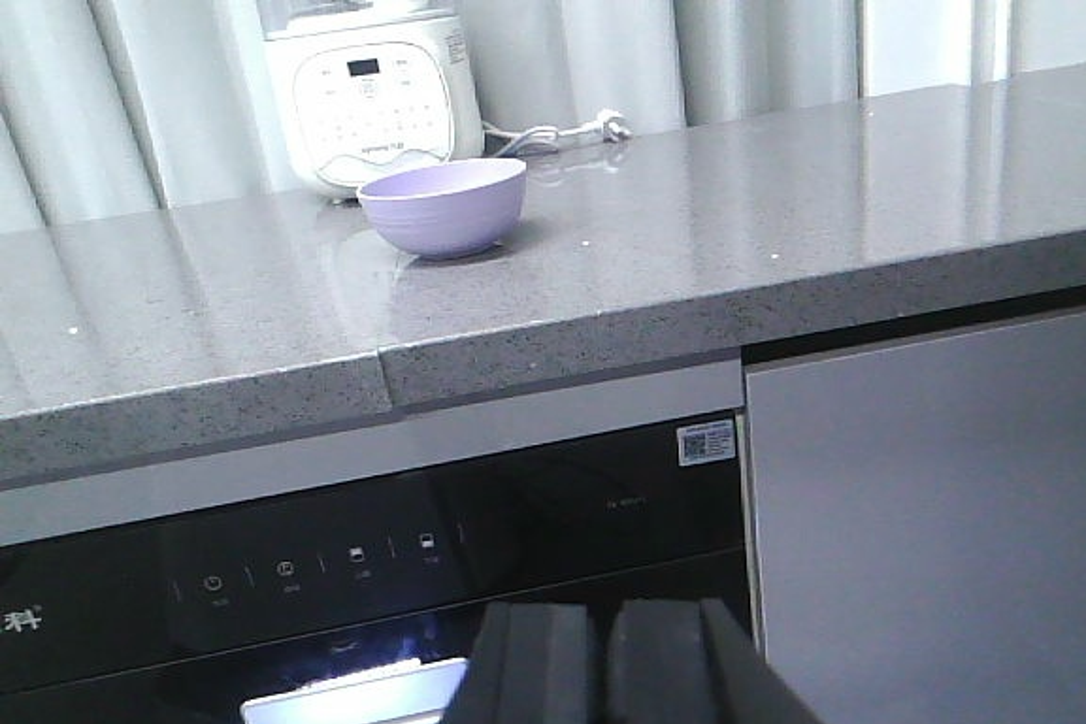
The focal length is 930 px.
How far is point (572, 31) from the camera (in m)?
1.128
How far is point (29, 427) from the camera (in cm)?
55.2
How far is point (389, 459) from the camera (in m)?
0.609
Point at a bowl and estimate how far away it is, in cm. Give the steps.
Location: (455, 208)
Edges: (371, 223), (523, 197)
Apparent size = √((523 - 371)² + (223 - 197)²) = 154 px
Real size ≈ 11.8 cm
Depth = focal length × real size / apparent size = 930 × 11.8 / 154 = 71.3 cm
